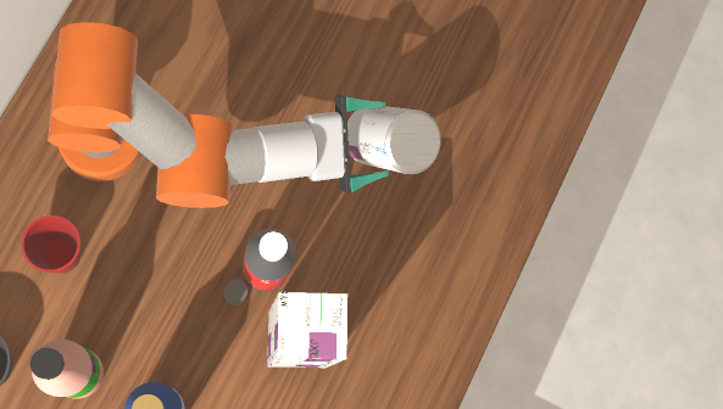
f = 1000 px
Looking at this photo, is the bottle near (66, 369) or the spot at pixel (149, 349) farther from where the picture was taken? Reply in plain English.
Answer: I'd go with the spot at pixel (149, 349).
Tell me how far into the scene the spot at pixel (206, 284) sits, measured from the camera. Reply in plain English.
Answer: I'd estimate 121.8 centimetres.
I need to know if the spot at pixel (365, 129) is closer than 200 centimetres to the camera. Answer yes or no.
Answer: yes
